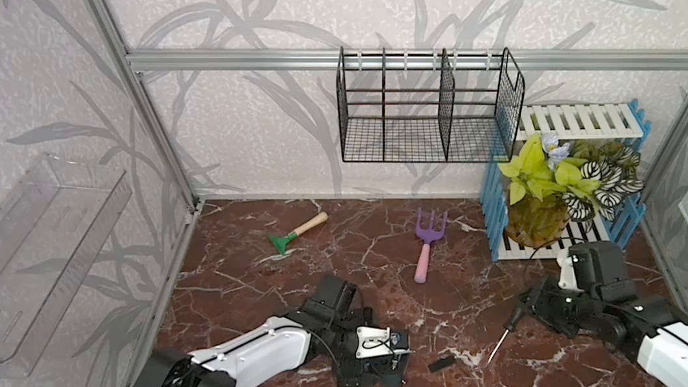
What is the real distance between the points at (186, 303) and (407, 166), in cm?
60.7
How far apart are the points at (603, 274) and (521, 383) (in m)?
0.377
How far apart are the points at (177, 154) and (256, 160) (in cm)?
18.2
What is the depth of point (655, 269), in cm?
109.4
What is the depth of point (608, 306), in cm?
62.5
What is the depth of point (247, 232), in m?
1.162
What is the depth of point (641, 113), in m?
0.988
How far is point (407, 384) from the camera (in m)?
0.915
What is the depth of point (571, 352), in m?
0.960
